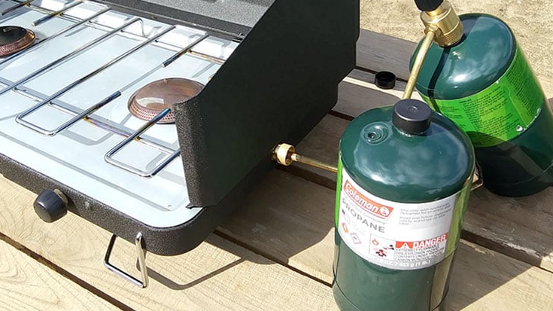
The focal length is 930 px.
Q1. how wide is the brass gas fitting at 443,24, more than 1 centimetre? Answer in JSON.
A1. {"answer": true}

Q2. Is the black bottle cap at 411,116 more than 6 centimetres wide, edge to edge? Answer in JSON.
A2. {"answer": false}

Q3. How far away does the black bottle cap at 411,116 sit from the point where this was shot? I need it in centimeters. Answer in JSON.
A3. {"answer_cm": 70.1}

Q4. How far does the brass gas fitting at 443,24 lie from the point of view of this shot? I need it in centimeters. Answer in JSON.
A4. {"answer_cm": 80.2}

